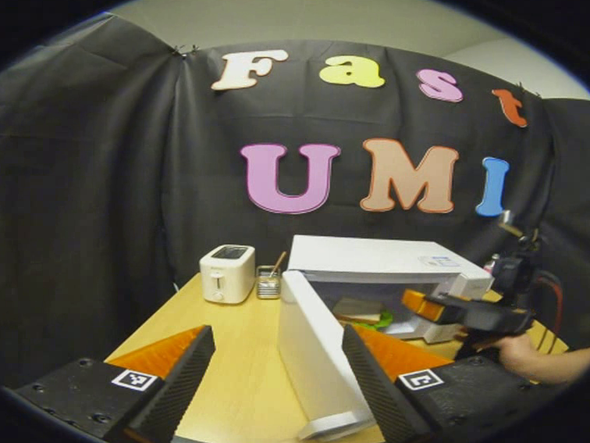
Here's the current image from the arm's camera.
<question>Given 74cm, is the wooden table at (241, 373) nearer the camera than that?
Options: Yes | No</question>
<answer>Yes</answer>
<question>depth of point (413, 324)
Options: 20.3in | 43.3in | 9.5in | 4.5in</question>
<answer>20.3in</answer>
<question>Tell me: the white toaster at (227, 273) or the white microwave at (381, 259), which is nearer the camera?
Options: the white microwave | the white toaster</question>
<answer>the white microwave</answer>
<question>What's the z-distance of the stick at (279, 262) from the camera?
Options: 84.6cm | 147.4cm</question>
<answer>84.6cm</answer>
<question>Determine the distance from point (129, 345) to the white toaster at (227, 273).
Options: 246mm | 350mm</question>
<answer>350mm</answer>
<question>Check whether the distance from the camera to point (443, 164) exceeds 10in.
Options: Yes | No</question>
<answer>Yes</answer>
